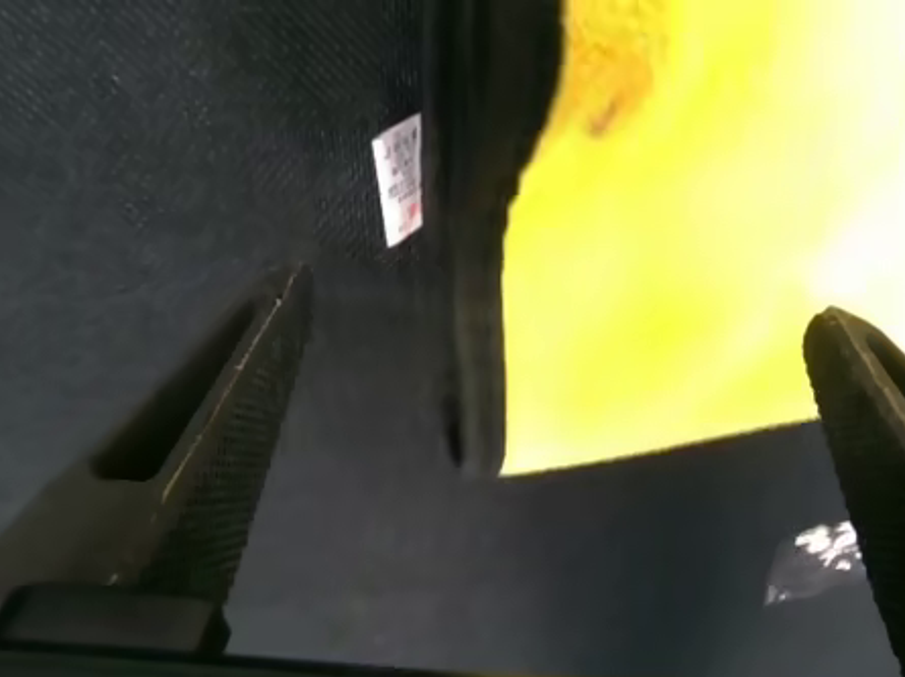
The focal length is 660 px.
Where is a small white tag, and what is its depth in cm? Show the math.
Pixel: (397, 145)
Opposite edges: (396, 127), (399, 243)
Size in pixels = √((399 − 396)² + (243 − 127)²) = 116 px
Actual size ≈ 2.6 cm
Distance from the camera = focal length × actual size ÷ size in pixels = 660 × 2.6 ÷ 116 = 14.8 cm
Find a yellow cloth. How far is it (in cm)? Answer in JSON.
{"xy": [867, 155], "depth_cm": 16.5}
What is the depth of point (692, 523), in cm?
21.9
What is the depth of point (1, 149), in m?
0.130
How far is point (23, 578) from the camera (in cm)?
6.5
